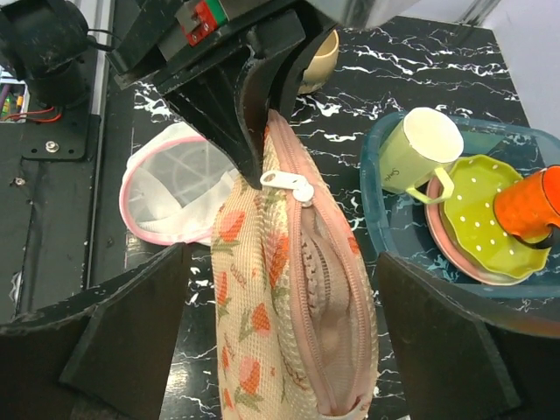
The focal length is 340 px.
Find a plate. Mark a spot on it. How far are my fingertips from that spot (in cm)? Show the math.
Where the fingertips would meet: pixel (279, 258), depth ≈ 14.9 cm
Plate: pixel (479, 175), depth ≈ 54.0 cm
Forward = object depth − fingertip depth = 54.0 − 14.9 = 39.1 cm
Right of the fingertips ≈ 31.3 cm
Down from the fingertips ≈ -8.0 cm
Straight-line distance = √(forward² + right² + down²) = √(39.1² + 31.3² + (-8.0)²) = 50.7 cm
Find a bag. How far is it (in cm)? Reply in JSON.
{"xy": [296, 328], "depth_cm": 11.1}
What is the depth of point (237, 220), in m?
0.203
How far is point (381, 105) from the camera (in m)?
0.575
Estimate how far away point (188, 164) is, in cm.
44.7
